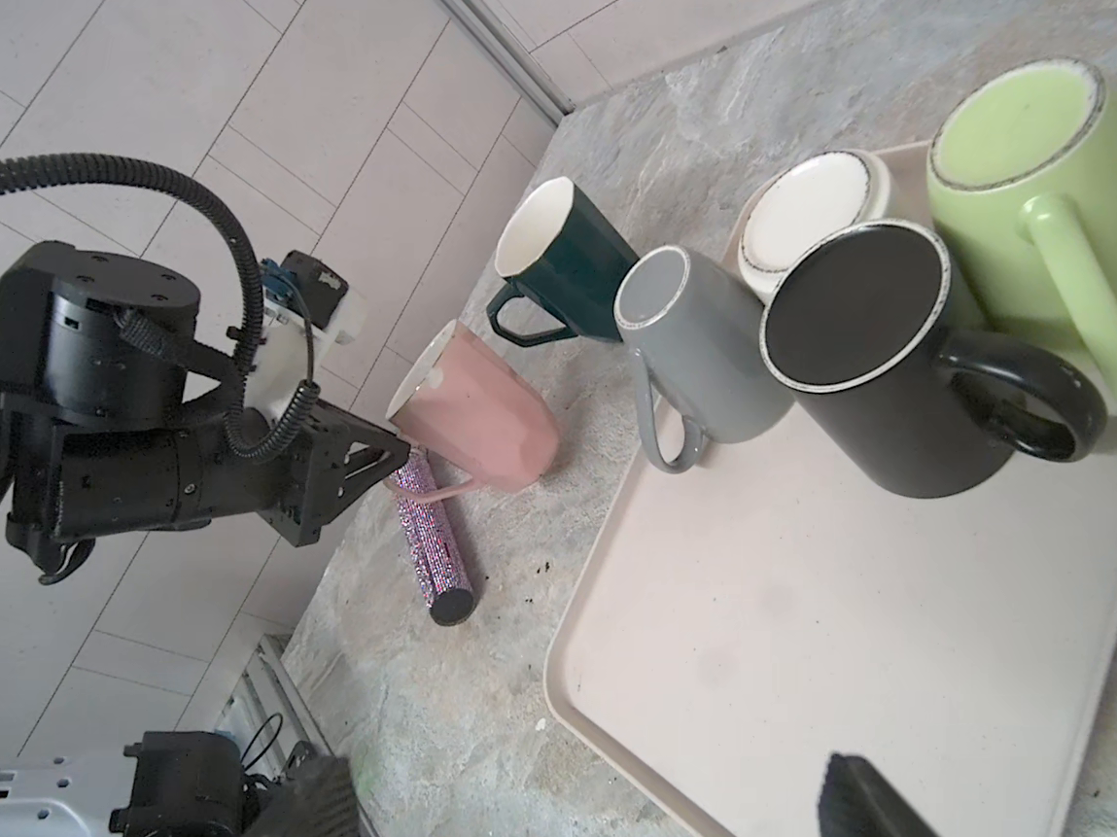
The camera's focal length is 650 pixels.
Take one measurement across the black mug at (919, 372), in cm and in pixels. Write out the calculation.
Real span ≈ 12.2 cm
Endpoints: (801, 258), (1008, 457)
Span in the image = √((1008 − 801)² + (457 − 258)²) = 287 px
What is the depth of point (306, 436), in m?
0.362
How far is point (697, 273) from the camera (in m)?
0.345
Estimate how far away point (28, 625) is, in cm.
64.2
